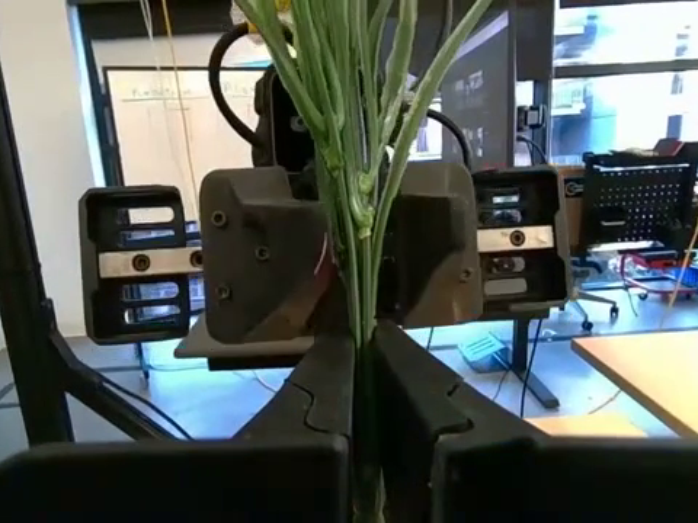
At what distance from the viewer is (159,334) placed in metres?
0.178

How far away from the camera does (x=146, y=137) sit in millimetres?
2734

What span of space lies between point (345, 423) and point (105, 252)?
13.9 centimetres

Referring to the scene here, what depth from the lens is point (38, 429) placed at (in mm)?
489

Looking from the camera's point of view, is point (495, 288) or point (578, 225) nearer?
point (495, 288)

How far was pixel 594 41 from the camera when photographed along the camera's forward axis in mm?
3527

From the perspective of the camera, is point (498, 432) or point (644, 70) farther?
point (644, 70)

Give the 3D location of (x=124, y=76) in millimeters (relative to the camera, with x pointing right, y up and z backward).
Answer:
(-1287, 1060, -2624)

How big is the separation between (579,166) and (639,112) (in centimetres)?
202.4

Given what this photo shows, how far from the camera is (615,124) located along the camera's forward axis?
3.665m

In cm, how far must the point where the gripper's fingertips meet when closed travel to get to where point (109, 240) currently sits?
11.3

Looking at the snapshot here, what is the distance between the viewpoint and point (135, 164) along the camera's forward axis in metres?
2.740

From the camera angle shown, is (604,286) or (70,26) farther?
(604,286)

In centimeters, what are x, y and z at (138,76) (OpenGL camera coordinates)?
(-121.5, 107.0, -265.4)

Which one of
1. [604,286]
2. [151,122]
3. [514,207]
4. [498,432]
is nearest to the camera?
[498,432]

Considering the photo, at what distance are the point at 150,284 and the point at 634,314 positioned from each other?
3.712m

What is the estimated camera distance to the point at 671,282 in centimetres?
358.8

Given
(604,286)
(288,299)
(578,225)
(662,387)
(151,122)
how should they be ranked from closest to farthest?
(288,299) < (662,387) < (578,225) < (151,122) < (604,286)

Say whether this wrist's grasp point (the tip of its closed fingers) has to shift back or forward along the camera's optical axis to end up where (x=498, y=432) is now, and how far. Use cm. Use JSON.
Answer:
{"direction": "back", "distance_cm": 4.9}

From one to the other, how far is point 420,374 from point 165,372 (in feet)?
10.054

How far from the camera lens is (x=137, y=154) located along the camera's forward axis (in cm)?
273.3

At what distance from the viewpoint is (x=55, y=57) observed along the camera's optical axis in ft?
9.376

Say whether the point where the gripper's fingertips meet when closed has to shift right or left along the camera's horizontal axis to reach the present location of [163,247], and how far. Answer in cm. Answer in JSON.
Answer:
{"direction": "left", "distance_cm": 7.4}

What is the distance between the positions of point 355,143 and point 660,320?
12.145 feet

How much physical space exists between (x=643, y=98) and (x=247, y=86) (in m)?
2.933

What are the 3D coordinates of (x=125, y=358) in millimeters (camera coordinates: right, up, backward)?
(-1476, -639, -3033)

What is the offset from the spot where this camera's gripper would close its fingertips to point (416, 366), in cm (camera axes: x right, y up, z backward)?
(0.7, 0.1, 2.8)
